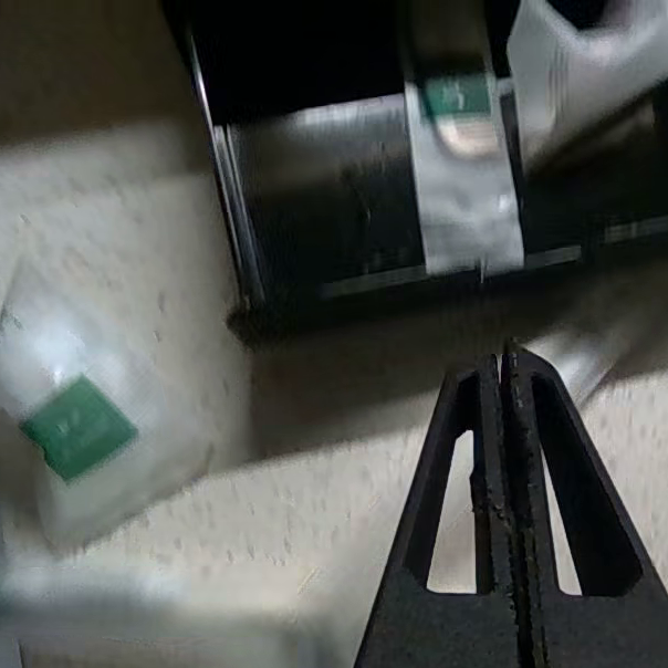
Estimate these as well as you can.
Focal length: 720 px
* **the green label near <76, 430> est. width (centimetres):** 3
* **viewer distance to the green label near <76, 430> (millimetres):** 240
